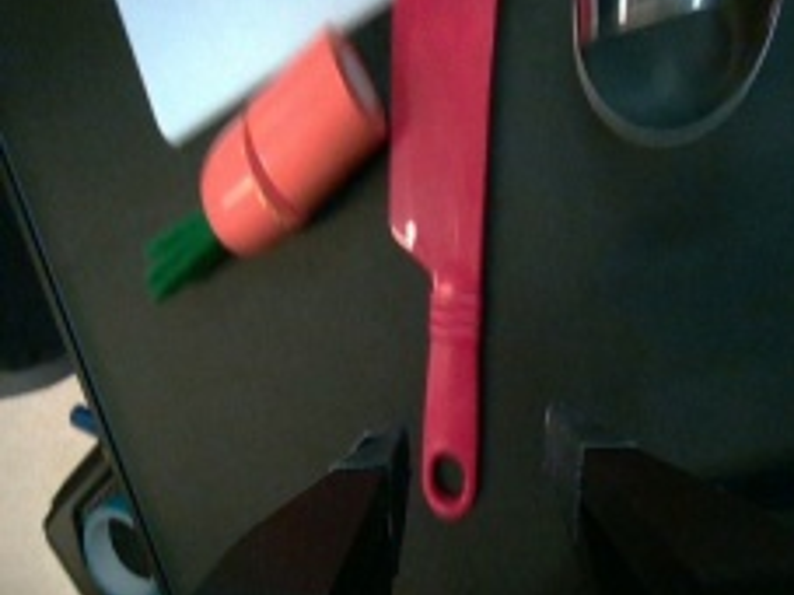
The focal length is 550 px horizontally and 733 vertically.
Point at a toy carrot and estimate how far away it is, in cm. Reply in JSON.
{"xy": [281, 148], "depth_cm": 19.9}
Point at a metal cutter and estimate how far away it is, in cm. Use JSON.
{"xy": [683, 19], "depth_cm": 17.1}
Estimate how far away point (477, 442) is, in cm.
23.2
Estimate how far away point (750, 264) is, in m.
0.19
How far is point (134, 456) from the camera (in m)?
0.30
